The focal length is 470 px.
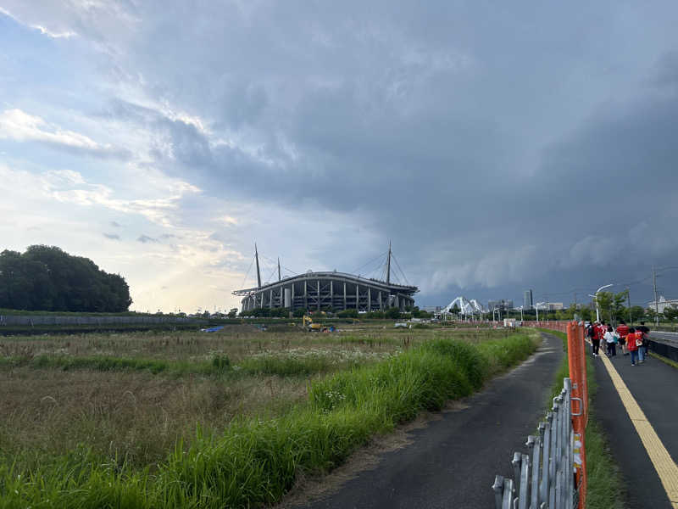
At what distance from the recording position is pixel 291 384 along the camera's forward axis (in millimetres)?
12742

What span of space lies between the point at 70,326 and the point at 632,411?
187 ft

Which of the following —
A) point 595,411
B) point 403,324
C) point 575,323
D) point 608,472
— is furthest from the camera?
point 403,324

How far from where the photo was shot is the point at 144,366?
59.2 ft

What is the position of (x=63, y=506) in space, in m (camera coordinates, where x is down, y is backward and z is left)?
(1.95, -3.63, 2.14)

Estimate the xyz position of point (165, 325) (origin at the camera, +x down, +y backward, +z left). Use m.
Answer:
(9.97, -65.88, 24.42)

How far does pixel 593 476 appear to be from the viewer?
5.68m

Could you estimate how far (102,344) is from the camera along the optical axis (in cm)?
2903

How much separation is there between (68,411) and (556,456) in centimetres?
900

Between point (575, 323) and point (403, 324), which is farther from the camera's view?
point (403, 324)

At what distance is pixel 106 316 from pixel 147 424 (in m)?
67.9

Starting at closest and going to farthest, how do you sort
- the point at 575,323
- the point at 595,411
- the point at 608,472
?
the point at 575,323 → the point at 608,472 → the point at 595,411

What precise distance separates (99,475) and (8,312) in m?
66.6

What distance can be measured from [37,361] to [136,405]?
12.7 m

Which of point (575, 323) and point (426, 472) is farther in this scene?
point (426, 472)

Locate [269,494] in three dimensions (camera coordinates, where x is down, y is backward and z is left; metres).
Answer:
(2.60, -5.08, 0.76)

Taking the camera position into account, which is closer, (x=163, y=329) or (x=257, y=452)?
(x=257, y=452)

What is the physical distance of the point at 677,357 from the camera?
17.7m

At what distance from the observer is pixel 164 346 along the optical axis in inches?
1107

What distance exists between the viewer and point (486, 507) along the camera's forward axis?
495cm

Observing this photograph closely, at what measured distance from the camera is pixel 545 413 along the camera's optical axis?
9258mm

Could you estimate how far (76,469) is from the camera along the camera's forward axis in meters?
5.23

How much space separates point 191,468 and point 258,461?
2.55 ft
